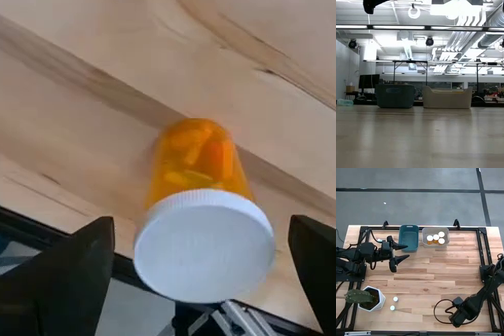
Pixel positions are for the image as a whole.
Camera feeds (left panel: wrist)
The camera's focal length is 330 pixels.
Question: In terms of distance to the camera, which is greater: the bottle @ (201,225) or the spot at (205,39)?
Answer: spot at (205,39)

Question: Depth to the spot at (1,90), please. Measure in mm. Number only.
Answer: 150

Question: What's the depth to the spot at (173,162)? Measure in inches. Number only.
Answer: 5.4

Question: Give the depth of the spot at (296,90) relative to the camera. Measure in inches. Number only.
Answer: 5.8

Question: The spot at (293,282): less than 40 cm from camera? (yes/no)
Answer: yes

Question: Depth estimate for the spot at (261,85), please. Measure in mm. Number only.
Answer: 146

